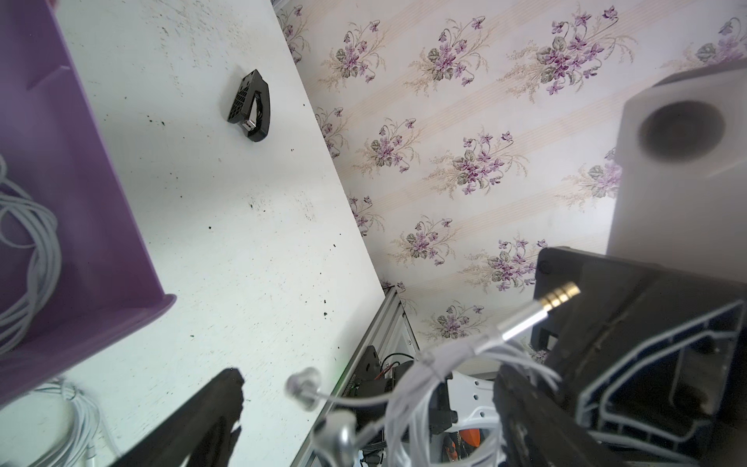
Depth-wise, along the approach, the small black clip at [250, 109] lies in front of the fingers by 34.3 centimetres.
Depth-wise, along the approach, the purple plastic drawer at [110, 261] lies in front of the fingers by 6.1 centimetres.
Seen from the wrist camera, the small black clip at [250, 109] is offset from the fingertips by 16.8 centimetres left.
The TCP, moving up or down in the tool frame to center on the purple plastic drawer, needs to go 0.8 centimetres up.
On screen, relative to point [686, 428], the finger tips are higher.
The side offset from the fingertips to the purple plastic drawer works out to 14.4 centimetres left.
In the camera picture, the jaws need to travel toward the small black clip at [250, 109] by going up.
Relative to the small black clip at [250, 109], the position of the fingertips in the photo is lower.
